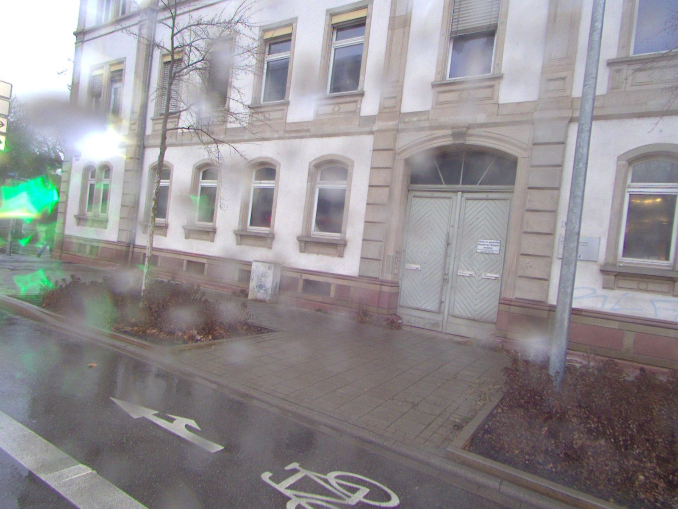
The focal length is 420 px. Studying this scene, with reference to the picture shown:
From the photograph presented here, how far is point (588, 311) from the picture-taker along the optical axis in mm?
7653

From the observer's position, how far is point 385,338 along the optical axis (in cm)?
806

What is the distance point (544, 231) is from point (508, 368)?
2.67 meters

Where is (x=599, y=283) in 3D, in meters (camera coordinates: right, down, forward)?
(4.79, 0.51, 7.64)

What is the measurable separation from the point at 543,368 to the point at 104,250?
1591 cm

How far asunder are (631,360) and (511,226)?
3.22 metres

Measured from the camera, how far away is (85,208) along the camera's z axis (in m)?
17.3

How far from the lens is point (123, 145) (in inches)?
621

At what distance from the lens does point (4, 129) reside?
46.6ft

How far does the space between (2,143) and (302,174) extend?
35.2 feet

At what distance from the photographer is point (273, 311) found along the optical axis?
10.2 m

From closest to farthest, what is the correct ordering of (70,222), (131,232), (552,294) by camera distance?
(552,294) < (131,232) < (70,222)

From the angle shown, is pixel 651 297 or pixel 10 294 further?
pixel 10 294

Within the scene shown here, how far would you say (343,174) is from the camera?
36.1 ft

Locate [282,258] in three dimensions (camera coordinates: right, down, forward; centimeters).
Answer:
(-159, 11, 1162)

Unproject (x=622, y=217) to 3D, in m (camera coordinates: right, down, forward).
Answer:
(5.13, -0.64, 7.55)

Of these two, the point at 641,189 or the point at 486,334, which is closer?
the point at 641,189

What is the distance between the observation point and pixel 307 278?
11073 mm

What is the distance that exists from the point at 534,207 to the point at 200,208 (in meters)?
10.3

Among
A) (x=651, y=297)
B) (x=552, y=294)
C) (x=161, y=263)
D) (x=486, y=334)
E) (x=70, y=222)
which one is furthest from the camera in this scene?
(x=70, y=222)

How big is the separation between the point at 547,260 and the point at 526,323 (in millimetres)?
1239

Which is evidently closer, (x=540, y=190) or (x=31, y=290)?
(x=540, y=190)

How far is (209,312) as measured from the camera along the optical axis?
740cm
